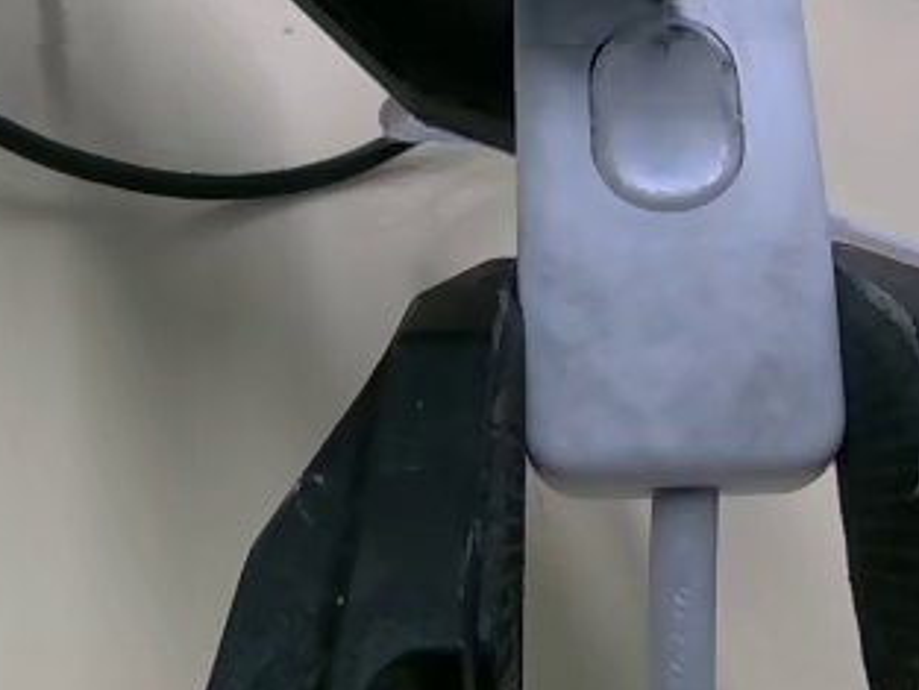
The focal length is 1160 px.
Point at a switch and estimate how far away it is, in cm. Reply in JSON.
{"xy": [676, 233], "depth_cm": 8.8}
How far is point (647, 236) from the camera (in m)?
0.088
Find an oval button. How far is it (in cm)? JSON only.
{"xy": [662, 107], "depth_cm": 9.1}
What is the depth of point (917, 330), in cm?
7.7
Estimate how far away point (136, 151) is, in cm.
24.6
